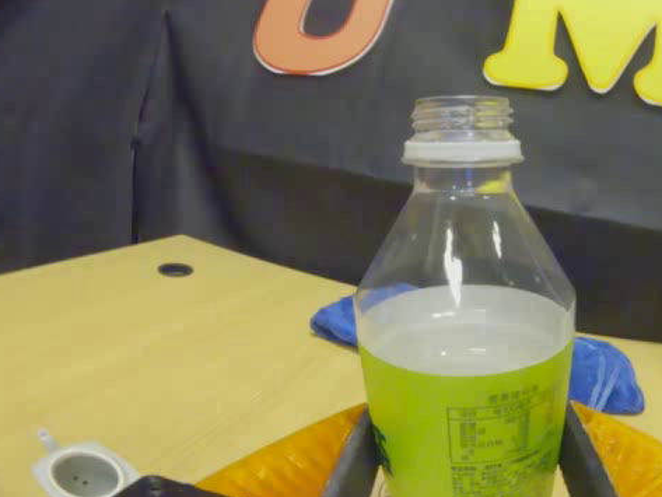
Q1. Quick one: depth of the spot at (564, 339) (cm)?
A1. About 10.2 centimeters.

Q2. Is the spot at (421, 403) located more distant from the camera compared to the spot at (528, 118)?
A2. No.

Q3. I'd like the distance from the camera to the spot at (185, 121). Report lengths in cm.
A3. About 93.1 centimeters.

